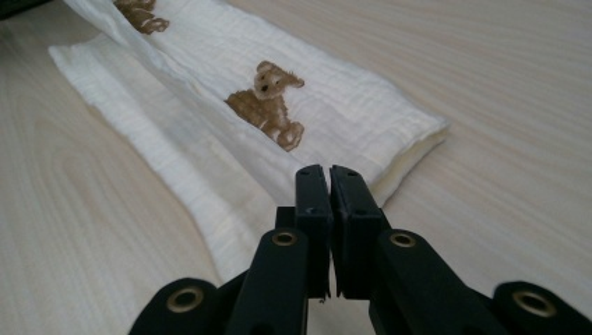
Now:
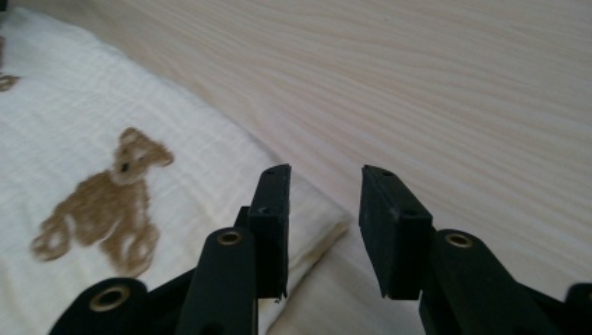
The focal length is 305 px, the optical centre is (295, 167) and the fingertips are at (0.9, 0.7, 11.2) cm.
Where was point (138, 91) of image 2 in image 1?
[269, 36]
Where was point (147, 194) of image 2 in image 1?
[285, 106]
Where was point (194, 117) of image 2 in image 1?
[319, 55]
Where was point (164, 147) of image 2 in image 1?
[295, 75]
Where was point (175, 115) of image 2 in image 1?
[302, 53]
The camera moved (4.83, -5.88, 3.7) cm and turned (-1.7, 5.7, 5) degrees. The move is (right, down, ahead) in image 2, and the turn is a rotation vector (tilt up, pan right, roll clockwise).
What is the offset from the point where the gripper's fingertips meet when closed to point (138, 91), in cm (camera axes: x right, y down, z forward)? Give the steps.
Match in image 1: (269, 36)
Lens distortion: small
Corrected for the turn = (269, 36) rotated by (1.7, -5.7, -5) degrees = (225, 27)
Shift in x = 225 - 138 = 87 px
Pixels from centre = 225 - 295 = -70 px
Depth = (focal length × move right - pixels from centre × move ahead) / shift = (305 × 4.83 - (-70) × 3.7) / 87 = (1473.15 - (-259)) / 87 = 1732.15 / 87 = 19.9 cm
Right of the camera = (x - centre x) × depth / focal length = (138 - 295) × 19.9 / 305 = -10.2 cm
Down from the camera = (y - centre y) × depth / focal length = (91 - 167) × 19.9 / 305 = -5.0 cm
Offset = (right, down, depth) - fingertips = (-10.2, -5.0, 19.9) - (0.9, 0.7, 11.2) = (-11.1, -5.7, 8.7) cm
Between the fingers? no
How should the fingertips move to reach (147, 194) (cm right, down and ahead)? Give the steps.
Match in image 1: (285, 106)
Lens distortion: small
Corrected for the turn = (285, 106) rotated by (1.7, -5.7, -5) degrees = (249, 98)
Shift in x = 249 - 147 = 102 px
Pixels from centre = 249 - 295 = -46 px
Depth = (focal length × move right - pixels from centre × move ahead) / shift = (305 × 4.83 - (-46) × 3.7) / 102 = (1473.15 - (-170.2)) / 102 = 1643.35 / 102 = 16.1 cm
Right of the camera = (x - centre x) × depth / focal length = (147 - 295) × 16.1 / 305 = -7.8 cm
Down from the camera = (y - centre y) × depth / focal length = (194 - 167) × 16.1 / 305 = 1.4 cm
Offset = (right, down, depth) - fingertips = (-7.8, 1.4, 16.1) - (0.9, 0.7, 11.2) = (-8.7, 0.7, 4.9) cm
Between the fingers? no
